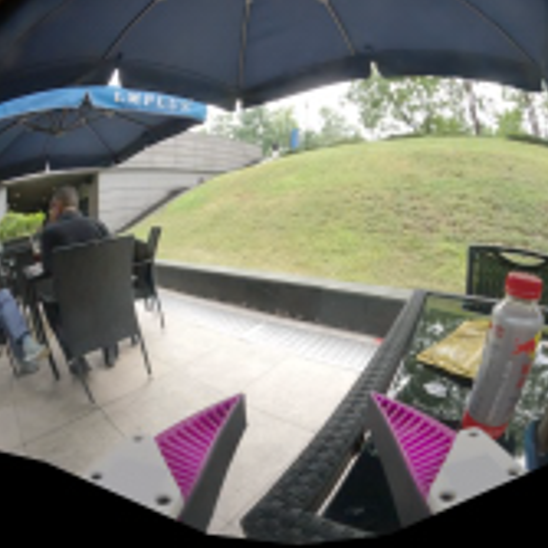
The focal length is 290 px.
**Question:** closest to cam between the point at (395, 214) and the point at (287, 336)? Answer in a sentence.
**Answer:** The point at (287, 336) is the nearer one.

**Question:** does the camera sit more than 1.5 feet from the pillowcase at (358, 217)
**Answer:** I can't tell, because I don't see any pillowcase.

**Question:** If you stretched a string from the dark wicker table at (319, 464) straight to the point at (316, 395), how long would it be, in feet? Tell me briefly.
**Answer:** Straight line: 4.0 feet.

